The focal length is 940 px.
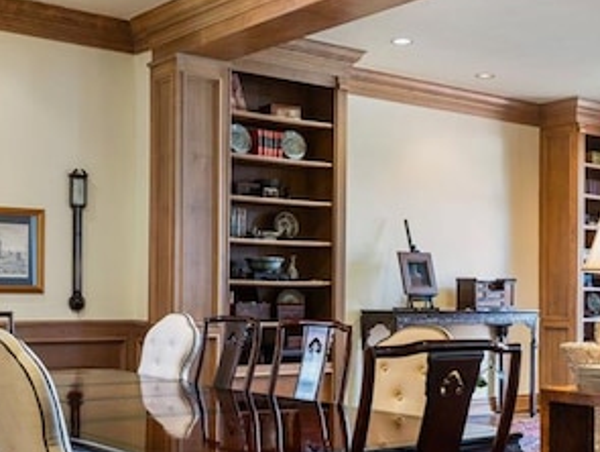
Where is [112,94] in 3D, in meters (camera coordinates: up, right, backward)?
(0.84, -1.20, -6.33)

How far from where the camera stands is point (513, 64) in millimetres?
7058

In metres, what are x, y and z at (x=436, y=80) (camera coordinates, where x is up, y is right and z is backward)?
(1.18, 1.12, -7.75)

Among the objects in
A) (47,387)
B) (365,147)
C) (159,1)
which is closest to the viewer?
(47,387)

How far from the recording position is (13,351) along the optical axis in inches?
88.8

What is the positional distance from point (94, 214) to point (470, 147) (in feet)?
11.5

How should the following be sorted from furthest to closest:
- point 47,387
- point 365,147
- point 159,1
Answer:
1. point 365,147
2. point 159,1
3. point 47,387

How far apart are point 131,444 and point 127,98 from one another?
168 inches

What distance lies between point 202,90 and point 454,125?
2.78 meters

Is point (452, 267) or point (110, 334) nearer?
point (110, 334)

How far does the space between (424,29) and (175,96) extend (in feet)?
5.46

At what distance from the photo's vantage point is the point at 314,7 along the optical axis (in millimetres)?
4894

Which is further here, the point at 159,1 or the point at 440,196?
the point at 440,196

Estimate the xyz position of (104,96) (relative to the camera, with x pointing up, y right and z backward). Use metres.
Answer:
(0.82, -1.25, -6.30)

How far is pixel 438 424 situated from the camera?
211 centimetres

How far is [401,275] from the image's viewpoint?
24.6ft

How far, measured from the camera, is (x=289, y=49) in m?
6.63

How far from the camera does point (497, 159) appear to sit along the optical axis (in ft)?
27.4

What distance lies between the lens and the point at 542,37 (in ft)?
20.7

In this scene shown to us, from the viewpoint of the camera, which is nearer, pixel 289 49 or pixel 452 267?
pixel 289 49

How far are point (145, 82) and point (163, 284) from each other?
1.33 m

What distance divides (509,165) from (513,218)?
1.56ft

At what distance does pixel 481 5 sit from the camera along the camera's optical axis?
5.64 m
